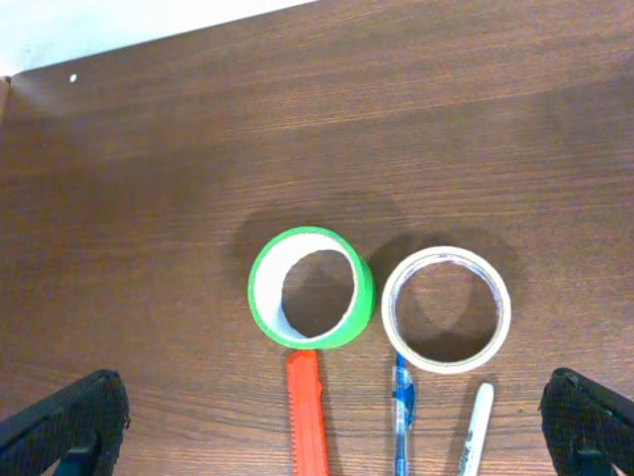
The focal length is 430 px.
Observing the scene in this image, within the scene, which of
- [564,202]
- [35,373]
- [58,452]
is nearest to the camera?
[58,452]

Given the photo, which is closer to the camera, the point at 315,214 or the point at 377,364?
the point at 377,364

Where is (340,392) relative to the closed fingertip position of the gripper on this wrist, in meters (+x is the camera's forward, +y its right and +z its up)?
(0.244, 0.015, -0.088)

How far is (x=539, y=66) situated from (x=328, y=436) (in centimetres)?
35.2

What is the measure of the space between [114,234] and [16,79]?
29.7 cm

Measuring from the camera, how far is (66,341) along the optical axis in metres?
0.439

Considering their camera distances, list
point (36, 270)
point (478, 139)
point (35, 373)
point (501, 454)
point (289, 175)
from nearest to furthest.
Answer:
point (501, 454)
point (478, 139)
point (289, 175)
point (35, 373)
point (36, 270)

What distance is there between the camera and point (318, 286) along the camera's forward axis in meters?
0.368

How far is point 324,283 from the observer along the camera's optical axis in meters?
0.367

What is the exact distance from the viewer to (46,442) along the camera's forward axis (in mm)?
73

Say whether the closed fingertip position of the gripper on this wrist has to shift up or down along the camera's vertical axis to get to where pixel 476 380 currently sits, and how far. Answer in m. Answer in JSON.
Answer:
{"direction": "down", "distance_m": 0.071}

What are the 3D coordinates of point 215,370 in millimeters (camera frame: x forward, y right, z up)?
(378, -88, -116)

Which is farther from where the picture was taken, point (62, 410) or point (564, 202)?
point (564, 202)

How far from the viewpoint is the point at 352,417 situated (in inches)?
13.03

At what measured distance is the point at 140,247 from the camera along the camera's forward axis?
0.440 metres

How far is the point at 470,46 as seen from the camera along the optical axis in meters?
0.379

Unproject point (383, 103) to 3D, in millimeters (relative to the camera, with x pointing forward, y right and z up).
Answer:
(393, 62, 124)

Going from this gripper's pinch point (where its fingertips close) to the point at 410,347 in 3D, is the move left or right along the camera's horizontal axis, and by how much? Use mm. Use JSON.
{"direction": "right", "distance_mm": 69}

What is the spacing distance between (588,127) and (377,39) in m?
0.208

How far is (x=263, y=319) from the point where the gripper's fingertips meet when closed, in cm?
23.3

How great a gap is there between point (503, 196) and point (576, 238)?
6.2 centimetres

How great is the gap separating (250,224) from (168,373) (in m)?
0.154

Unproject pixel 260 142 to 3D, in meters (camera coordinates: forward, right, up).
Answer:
(0.426, -0.055, 0.094)

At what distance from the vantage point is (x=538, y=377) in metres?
0.297

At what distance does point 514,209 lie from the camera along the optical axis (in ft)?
1.088

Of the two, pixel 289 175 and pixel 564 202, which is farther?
pixel 289 175

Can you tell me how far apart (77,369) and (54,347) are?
39mm
